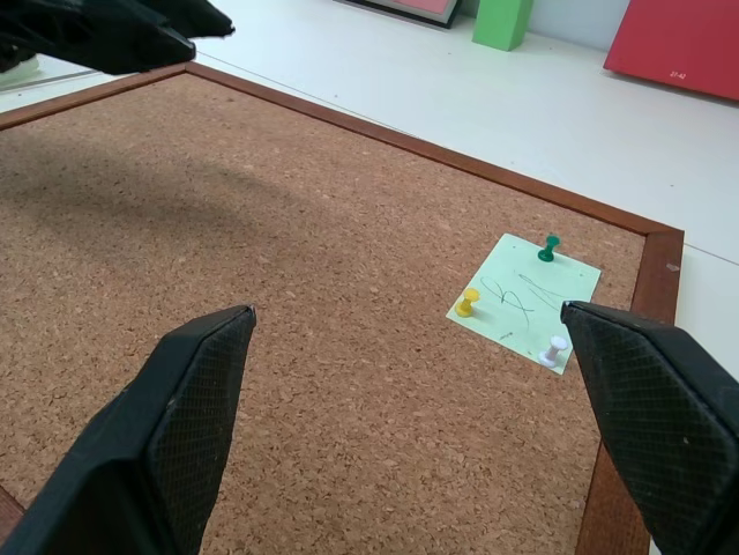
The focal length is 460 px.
[INFO] farther of the point at (266, 108) and the point at (266, 324): the point at (266, 108)
[INFO] more remote of the point at (340, 409) and the point at (131, 118): the point at (131, 118)
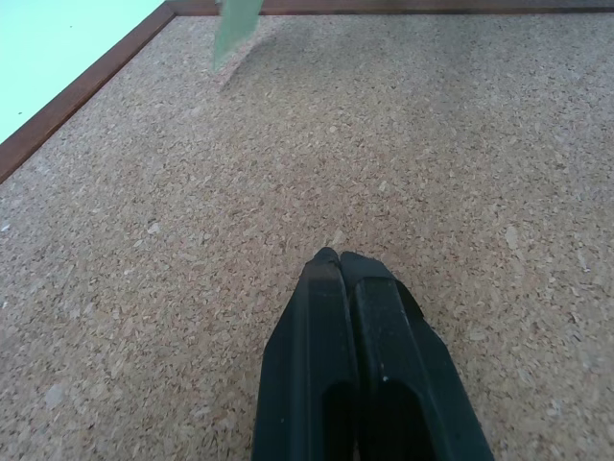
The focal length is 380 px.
[INFO] farther of the point at (583, 399) and the point at (186, 147): the point at (186, 147)
[INFO] more remote of the point at (327, 175) and the point at (526, 40): the point at (526, 40)
